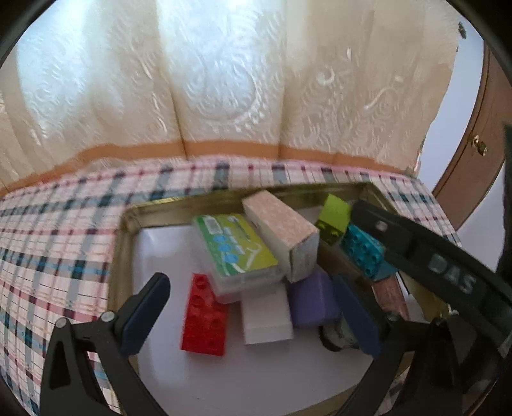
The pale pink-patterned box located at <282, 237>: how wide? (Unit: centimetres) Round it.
3 cm
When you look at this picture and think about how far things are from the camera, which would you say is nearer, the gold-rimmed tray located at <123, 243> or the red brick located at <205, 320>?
The red brick
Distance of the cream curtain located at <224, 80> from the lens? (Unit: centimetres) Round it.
19 cm
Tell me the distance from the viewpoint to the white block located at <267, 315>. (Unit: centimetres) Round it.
13 cm
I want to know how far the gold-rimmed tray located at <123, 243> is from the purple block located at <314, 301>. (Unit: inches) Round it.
6 in
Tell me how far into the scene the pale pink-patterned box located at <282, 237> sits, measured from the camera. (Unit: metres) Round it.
0.13 m
